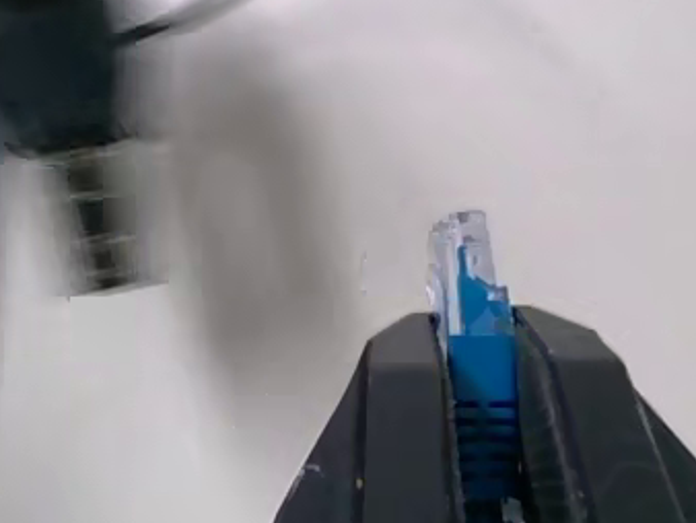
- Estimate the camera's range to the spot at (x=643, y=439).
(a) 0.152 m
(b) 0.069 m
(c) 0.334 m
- b
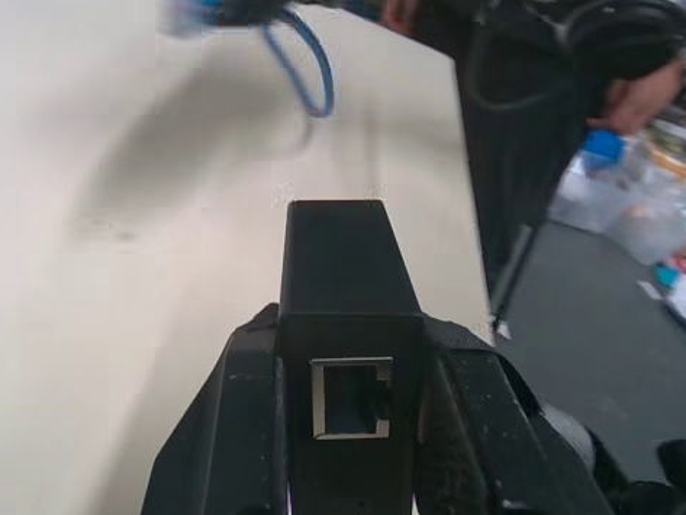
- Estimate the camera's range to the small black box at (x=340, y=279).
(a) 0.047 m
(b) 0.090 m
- b
